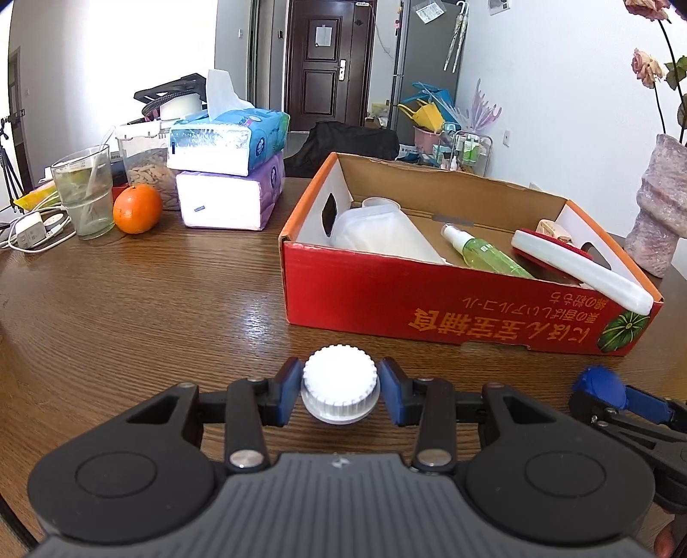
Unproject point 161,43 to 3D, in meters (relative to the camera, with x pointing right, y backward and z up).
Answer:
(-1.432, -1.680, 1.922)

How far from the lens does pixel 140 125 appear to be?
28.9cm

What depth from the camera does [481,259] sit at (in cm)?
27.8

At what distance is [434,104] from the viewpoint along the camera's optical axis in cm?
209.4

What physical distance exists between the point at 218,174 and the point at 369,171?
17.5cm

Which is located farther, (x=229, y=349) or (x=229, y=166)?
(x=229, y=166)

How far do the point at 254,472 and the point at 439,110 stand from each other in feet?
8.42

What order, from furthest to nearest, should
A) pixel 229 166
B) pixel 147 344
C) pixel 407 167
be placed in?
pixel 407 167, pixel 229 166, pixel 147 344

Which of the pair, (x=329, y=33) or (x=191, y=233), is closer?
(x=191, y=233)

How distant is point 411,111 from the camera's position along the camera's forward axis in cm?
222.9

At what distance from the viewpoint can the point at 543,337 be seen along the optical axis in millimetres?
206

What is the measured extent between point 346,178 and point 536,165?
4.141ft

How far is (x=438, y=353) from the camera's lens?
21.7 cm

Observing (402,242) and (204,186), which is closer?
(402,242)

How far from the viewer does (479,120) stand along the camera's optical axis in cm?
178.5

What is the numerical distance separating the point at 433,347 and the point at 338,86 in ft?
14.52

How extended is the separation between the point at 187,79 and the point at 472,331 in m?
0.40

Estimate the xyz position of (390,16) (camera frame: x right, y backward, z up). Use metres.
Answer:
(0.617, -3.016, 3.481)

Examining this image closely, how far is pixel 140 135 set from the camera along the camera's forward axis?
0.29 m

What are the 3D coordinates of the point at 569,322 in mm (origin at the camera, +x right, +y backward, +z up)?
(168, -194, -27)

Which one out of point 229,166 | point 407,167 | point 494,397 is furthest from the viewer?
point 407,167

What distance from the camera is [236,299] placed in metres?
0.25

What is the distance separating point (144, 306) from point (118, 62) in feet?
9.83
